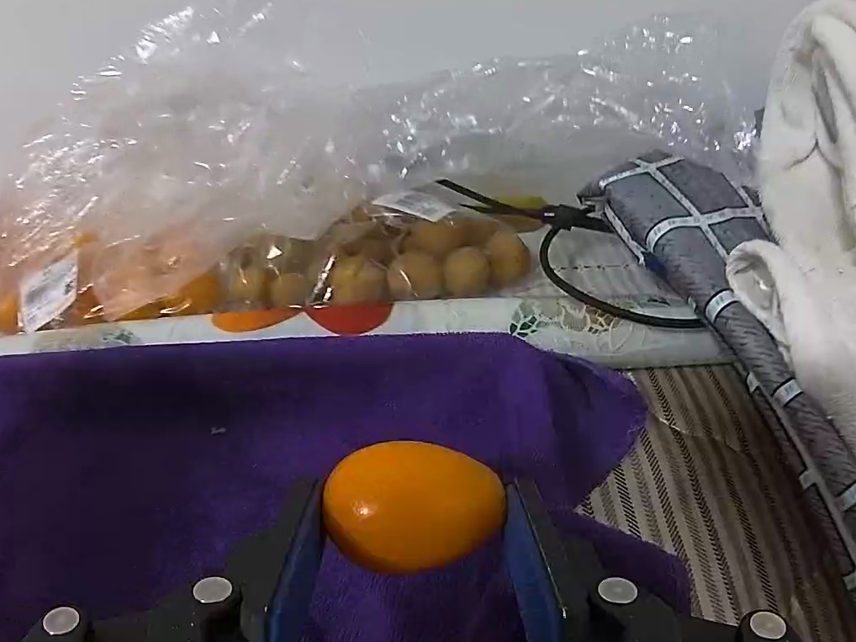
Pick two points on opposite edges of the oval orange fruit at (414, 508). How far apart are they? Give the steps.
Physical size: about 2.9 cm
Endpoints: (414, 442), (414, 572)
Size in pixels = 572 - 442 = 130 px
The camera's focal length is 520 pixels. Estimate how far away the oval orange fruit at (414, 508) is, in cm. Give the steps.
Depth = focal length * physical size / size in pixels = 520 * 2.9 / 130 = 11.6 cm
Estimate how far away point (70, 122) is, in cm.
25.0
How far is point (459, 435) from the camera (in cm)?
18.2
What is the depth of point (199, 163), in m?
0.249
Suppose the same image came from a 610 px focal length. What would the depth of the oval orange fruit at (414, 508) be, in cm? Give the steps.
Depth = focal length * physical size / size in pixels = 610 * 2.9 / 130 = 13.6 cm
